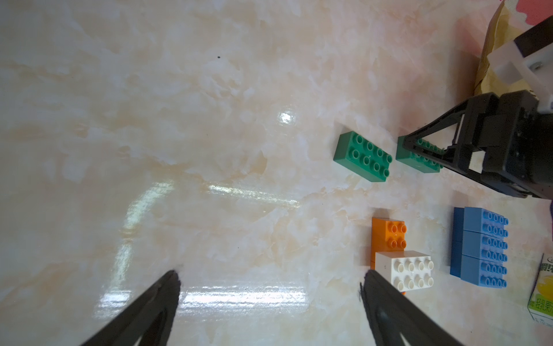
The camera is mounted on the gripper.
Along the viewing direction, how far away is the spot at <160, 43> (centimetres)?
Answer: ~16 centimetres.
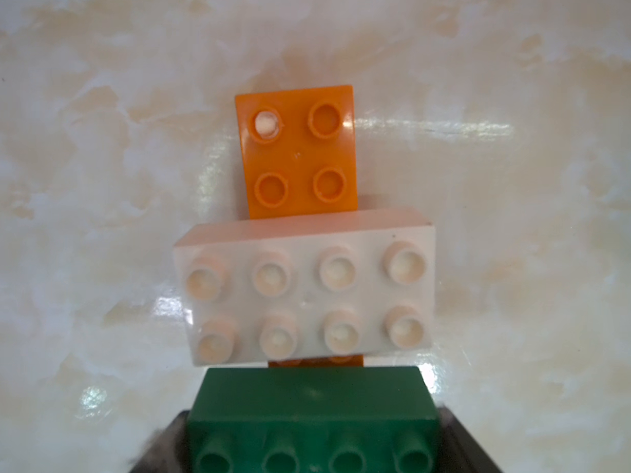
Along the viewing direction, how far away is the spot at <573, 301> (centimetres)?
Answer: ~13 centimetres.
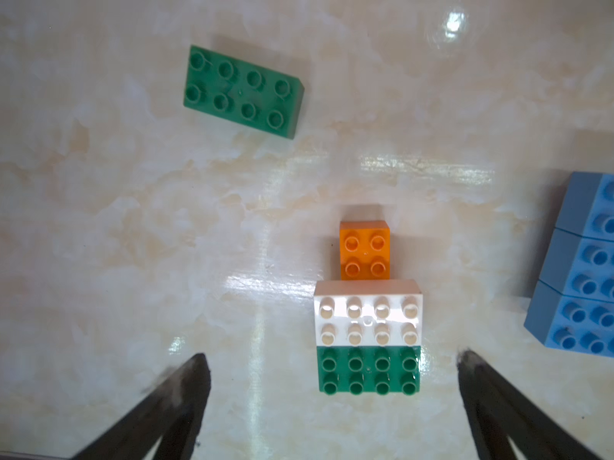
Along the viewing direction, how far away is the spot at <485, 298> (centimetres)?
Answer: ~18 centimetres.
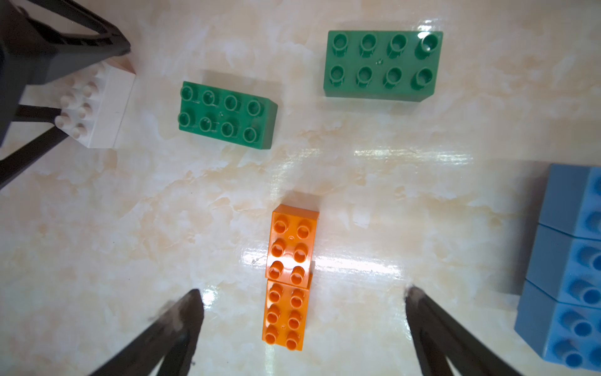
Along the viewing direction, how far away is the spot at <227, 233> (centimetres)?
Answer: ~18 centimetres.
